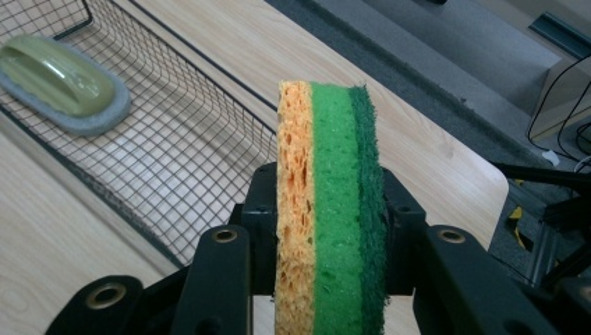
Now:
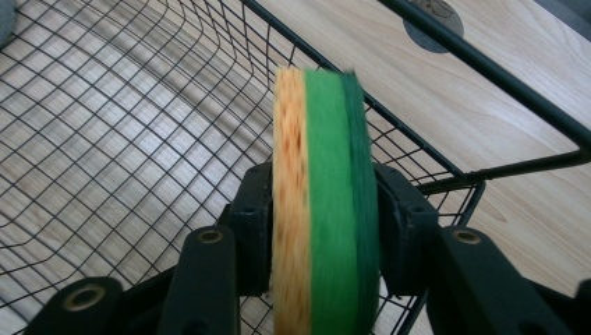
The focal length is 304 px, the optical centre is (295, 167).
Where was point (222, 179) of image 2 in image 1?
[227, 187]
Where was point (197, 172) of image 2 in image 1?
[214, 183]
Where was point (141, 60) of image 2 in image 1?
[189, 127]
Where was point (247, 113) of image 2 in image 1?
[241, 155]
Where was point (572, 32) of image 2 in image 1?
[424, 119]
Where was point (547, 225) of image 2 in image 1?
hidden
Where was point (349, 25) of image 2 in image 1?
hidden
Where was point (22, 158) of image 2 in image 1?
[131, 172]
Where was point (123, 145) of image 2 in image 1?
[178, 168]
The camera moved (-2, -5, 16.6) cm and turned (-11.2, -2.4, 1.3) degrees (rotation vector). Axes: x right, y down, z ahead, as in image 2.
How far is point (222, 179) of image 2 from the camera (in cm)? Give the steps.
Match in image 1: (227, 187)
Lens distortion: small
Corrected for the turn = (227, 187) rotated by (11.2, 2.4, -1.3) degrees = (240, 129)
Shift in y = 129 - 179 = -50 px
Pixels from centre = 129 - 167 = -38 px
Depth = (focal length * move down - pixels from centre * move ahead) / shift = (304 * (-5) - (-38) * 16.6) / (-50) = (-1520 - (-630.8)) / (-50) = -889.2 / (-50) = 17.8 cm
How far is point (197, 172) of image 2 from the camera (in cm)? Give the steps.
Match in image 1: (214, 183)
Lens distortion: small
Corrected for the turn = (214, 183) rotated by (11.2, 2.4, -1.3) degrees = (227, 125)
Shift in y = 125 - 172 = -47 px
Pixels from centre = 125 - 167 = -42 px
Depth = (focal length * move down - pixels from centre * move ahead) / shift = (304 * (-5) - (-42) * 16.6) / (-47) = (-1520 - (-697.2)) / (-47) = -822.8 / (-47) = 17.5 cm
